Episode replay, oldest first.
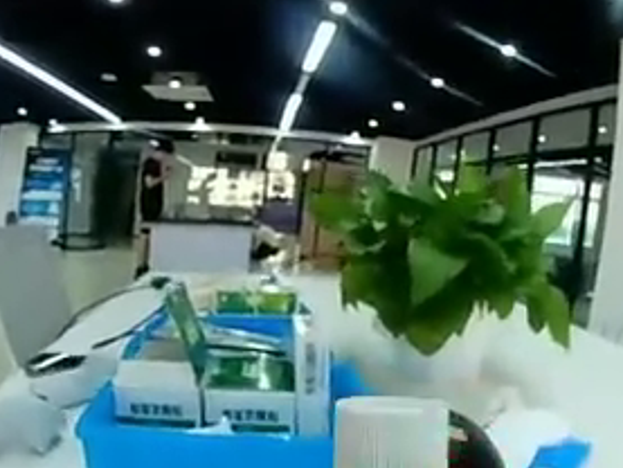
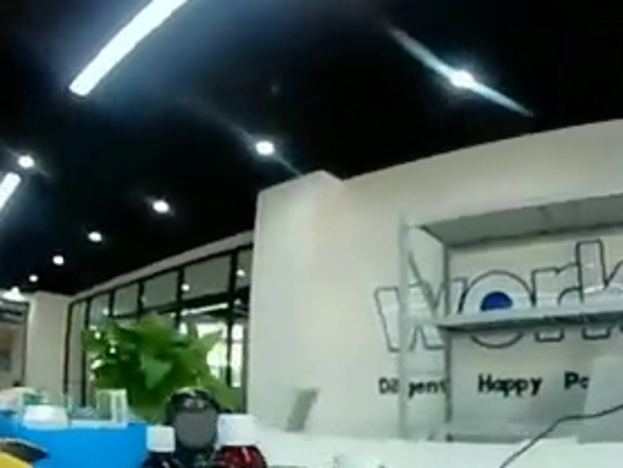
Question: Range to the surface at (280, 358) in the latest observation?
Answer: 140.6 in.

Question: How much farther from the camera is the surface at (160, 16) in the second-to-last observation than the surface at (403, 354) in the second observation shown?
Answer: 71.0 in.

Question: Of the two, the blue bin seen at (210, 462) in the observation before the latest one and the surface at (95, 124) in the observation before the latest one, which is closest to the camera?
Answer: The blue bin seen at (210, 462) in the observation before the latest one.

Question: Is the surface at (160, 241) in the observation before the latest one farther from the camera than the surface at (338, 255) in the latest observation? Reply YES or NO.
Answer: YES.

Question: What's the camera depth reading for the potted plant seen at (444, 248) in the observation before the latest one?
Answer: 21.7 in.

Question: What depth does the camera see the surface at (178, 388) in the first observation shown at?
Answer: 14.1 in.

